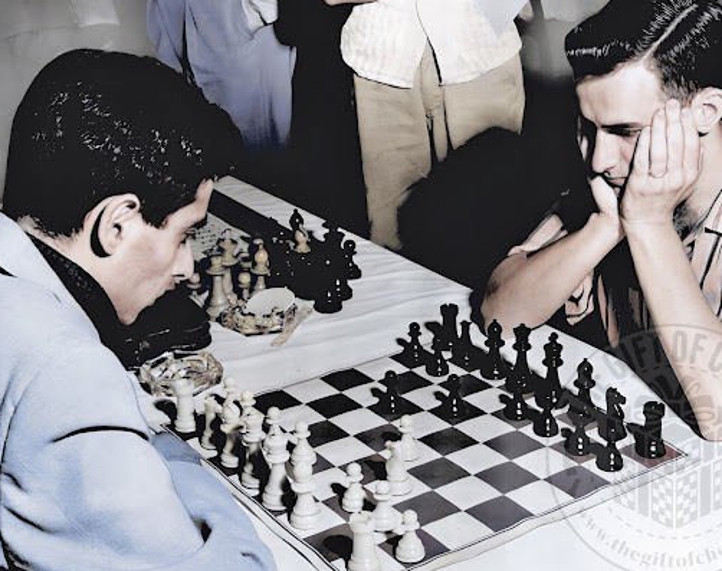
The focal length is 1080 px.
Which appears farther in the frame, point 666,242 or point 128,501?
point 666,242

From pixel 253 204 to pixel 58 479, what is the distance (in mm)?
2133

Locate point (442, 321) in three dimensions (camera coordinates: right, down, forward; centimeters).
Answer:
(19, 8, 250)

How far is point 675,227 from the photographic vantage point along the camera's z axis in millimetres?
2226

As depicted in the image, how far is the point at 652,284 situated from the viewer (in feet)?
7.15

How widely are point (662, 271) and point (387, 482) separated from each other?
79cm

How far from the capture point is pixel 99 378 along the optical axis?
1319mm

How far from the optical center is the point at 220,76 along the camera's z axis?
367 cm

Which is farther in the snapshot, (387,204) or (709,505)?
(387,204)

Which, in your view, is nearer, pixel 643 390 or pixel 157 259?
pixel 157 259

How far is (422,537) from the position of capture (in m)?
1.71

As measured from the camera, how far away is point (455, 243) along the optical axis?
2.96 meters

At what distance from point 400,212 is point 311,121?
0.47 meters

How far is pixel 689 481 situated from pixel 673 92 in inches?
30.8

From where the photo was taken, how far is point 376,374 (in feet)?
7.52

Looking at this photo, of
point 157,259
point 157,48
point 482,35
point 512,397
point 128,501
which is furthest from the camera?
point 157,48

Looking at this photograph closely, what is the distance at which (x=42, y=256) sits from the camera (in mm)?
1450

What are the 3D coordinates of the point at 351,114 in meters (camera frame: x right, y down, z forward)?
(-0.03, -0.50, 3.17)

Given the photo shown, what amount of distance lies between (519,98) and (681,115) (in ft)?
1.91

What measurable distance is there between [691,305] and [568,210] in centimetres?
49

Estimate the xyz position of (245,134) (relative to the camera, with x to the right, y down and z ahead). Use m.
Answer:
(-0.40, -0.52, 3.70)

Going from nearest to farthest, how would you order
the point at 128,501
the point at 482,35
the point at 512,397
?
1. the point at 128,501
2. the point at 512,397
3. the point at 482,35

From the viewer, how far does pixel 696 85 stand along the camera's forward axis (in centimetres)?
213
